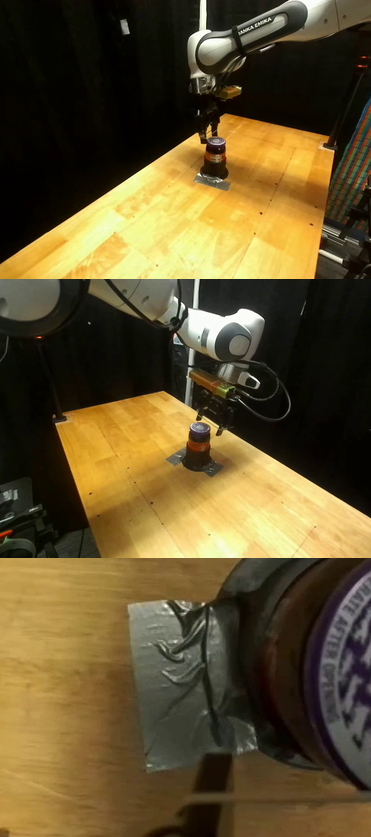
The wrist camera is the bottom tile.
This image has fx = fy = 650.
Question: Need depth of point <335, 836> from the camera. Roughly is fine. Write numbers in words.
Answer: Eleven inches

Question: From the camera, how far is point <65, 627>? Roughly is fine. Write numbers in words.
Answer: Eleven inches

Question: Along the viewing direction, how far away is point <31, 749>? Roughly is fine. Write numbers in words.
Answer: Eleven inches

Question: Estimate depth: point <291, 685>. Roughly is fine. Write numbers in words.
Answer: Seven inches

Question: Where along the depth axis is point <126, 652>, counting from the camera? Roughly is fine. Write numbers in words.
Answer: Eleven inches

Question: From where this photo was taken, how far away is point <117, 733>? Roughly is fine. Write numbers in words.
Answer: Eleven inches

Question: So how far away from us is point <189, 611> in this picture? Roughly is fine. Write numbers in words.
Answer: Eleven inches

